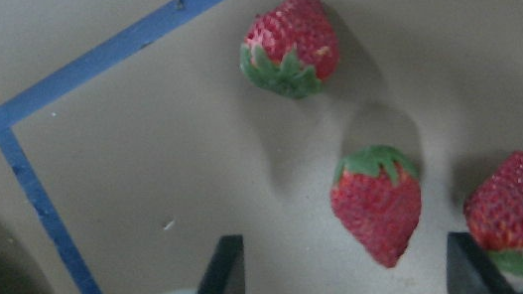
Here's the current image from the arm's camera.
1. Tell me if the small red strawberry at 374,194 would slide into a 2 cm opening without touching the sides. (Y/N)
N
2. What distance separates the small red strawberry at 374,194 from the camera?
14.9 cm
